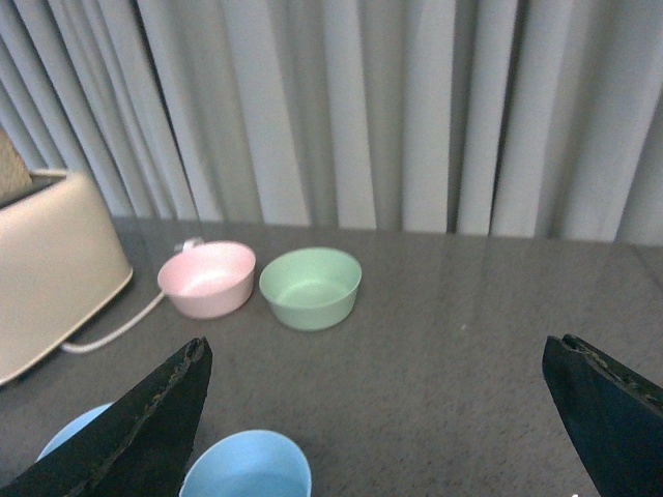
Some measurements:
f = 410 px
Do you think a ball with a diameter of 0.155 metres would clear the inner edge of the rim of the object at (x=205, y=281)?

No.

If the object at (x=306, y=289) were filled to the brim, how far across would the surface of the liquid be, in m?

0.114

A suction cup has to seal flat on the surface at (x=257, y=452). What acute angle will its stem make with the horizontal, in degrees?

9

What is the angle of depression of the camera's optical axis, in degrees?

31

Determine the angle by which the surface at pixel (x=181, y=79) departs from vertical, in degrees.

5

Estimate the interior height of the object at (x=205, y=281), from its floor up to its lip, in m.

0.039

